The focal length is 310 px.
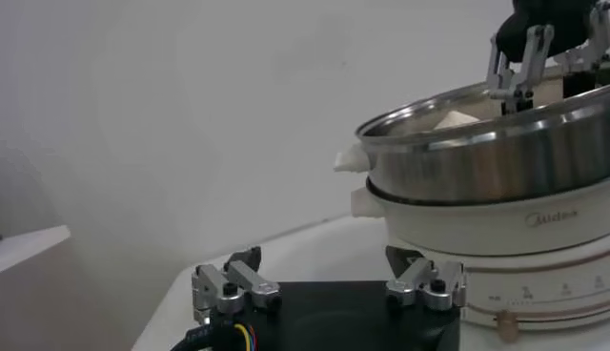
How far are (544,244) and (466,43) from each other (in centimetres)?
53.6

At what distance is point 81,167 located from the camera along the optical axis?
68.7 cm

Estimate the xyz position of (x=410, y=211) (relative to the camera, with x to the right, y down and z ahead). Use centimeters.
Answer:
(10.4, 3.3, 31.7)

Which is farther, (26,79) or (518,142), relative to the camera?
(26,79)

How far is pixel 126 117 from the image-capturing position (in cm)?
66.7

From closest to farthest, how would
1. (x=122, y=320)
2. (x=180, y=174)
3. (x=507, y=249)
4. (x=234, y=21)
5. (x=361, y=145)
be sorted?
(x=507, y=249) < (x=361, y=145) < (x=234, y=21) < (x=180, y=174) < (x=122, y=320)

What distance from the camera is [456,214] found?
285mm

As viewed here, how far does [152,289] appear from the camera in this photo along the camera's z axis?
76.4cm

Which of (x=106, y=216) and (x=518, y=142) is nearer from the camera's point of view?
(x=518, y=142)

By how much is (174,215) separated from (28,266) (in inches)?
14.76

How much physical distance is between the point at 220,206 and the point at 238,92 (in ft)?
0.851

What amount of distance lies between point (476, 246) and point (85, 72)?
0.766m

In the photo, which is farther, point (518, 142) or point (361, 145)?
point (361, 145)

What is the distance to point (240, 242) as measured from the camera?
739 mm

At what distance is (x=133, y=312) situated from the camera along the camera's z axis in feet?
2.550

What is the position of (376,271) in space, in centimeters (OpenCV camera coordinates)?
(10.8, 14.5, 48.8)

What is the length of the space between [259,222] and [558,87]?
590mm

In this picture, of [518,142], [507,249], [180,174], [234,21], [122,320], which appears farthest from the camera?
[122,320]

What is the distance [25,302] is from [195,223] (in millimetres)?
469

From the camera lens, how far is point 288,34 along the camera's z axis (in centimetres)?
64.1

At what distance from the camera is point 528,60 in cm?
23.7

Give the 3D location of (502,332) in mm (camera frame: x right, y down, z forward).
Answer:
(184, 145, 293)

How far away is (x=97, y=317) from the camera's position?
0.776 metres
